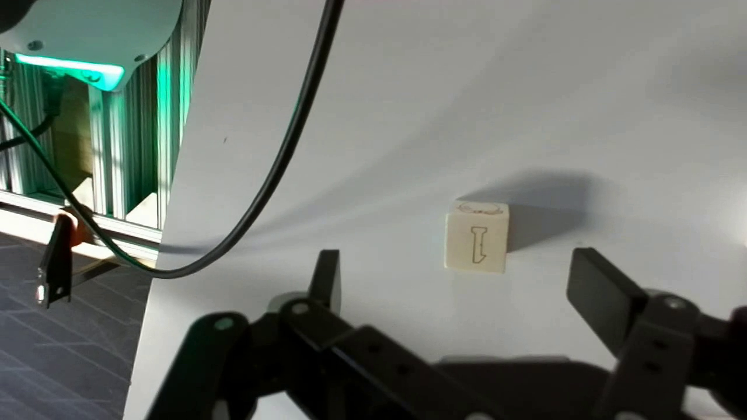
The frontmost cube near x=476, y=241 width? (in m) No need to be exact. 0.03
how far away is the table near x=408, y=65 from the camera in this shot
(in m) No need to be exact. 0.23
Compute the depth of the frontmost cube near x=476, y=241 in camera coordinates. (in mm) 214
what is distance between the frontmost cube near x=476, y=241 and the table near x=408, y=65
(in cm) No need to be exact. 10
